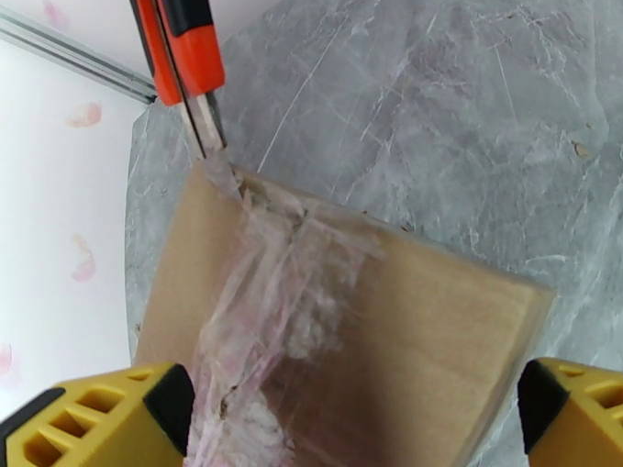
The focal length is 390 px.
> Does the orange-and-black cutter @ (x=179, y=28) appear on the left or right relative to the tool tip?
left
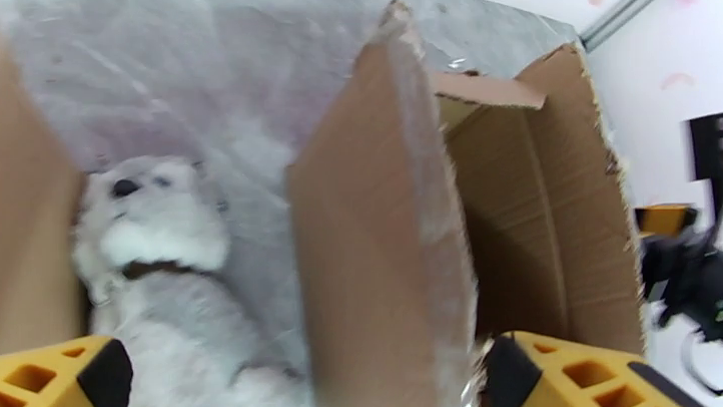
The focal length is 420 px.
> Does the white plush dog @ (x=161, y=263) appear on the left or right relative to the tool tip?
left
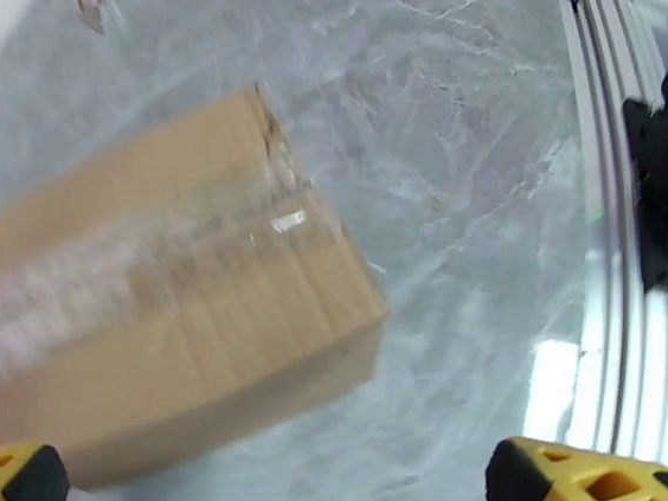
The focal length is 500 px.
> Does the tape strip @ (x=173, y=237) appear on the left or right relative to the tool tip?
left
